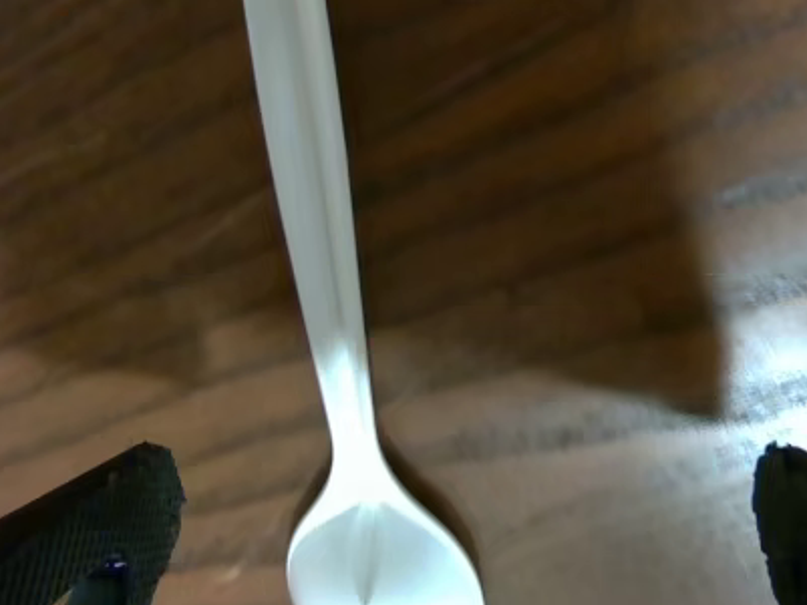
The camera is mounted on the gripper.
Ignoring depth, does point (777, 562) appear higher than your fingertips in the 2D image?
No.
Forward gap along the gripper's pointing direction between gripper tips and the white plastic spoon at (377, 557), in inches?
0.4in.
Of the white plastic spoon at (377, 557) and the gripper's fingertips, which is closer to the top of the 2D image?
The gripper's fingertips.
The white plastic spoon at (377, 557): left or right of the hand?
Left.
